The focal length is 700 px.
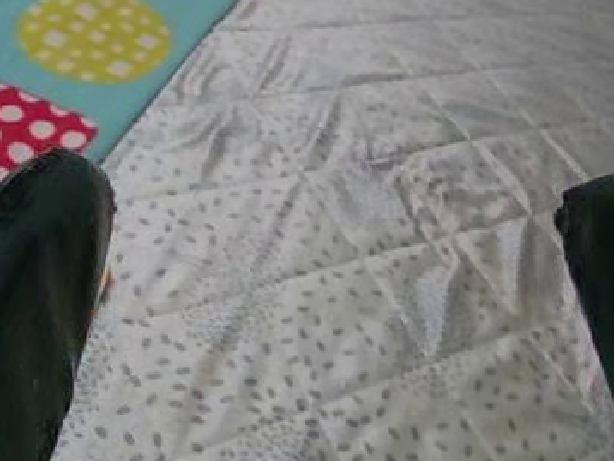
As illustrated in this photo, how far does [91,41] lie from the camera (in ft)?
2.047

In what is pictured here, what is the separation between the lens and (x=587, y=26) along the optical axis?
0.953 m

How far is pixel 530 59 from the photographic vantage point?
853 millimetres

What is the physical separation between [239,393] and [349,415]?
7.6 centimetres

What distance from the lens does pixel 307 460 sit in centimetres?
45.6

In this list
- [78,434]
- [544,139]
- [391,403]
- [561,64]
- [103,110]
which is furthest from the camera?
[561,64]

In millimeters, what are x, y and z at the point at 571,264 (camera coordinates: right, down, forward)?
(40, 5, 107)

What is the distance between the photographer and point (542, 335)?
0.580 meters

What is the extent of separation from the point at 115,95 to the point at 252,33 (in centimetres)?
18.6

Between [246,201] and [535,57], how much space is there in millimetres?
479

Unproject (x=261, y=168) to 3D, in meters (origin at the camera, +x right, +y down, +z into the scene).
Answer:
(-0.039, -0.053, 0.599)

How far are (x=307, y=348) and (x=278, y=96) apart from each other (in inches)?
10.46

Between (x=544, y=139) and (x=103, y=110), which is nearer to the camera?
(x=103, y=110)

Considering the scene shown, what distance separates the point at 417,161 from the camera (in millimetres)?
667

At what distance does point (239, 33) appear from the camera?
0.707 metres

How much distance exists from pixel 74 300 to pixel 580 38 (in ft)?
3.165

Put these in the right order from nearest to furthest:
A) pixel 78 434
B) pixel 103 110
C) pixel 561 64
pixel 78 434, pixel 103 110, pixel 561 64

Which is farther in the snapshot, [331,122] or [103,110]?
[331,122]

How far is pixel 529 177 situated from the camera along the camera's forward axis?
2.307 ft

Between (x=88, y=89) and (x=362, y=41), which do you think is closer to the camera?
(x=88, y=89)

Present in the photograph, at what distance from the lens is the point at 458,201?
2.131ft

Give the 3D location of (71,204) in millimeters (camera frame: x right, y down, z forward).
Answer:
(-28, -3, 84)

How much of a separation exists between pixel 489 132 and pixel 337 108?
0.170 meters
